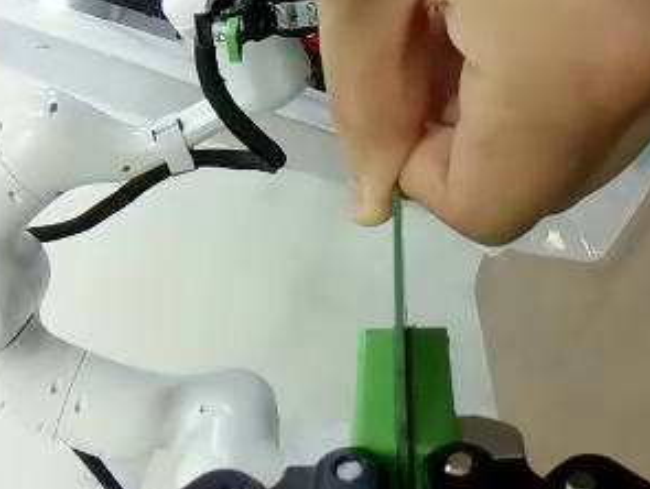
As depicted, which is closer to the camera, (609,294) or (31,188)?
(609,294)

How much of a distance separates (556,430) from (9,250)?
1.811ft

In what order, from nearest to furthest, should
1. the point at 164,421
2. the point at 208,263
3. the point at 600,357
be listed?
the point at 600,357
the point at 164,421
the point at 208,263

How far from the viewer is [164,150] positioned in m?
0.798

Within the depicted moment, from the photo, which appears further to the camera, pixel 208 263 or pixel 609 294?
pixel 208 263

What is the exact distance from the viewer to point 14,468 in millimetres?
2546

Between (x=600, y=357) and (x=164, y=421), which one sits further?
(x=164, y=421)

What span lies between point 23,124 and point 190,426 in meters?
0.362

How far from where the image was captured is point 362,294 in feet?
6.553

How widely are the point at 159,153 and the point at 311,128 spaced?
1.246m

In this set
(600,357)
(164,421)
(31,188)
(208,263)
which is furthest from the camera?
(208,263)

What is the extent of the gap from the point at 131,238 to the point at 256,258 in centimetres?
31.9

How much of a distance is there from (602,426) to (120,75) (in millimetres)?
1635

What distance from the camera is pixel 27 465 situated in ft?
8.306

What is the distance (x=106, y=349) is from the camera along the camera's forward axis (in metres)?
2.160

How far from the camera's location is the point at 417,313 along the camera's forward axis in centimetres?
201.1

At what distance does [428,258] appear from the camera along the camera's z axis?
1.943m

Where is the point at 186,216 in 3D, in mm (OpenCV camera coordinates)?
(-336, -63, 1911)

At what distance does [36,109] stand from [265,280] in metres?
1.267

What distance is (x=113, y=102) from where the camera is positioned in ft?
5.929

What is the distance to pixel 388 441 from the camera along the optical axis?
12.9cm

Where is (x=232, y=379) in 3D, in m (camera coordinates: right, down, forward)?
(-0.109, 0.160, 0.928)

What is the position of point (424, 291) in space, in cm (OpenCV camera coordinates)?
(24.6, 12.0, 198.4)
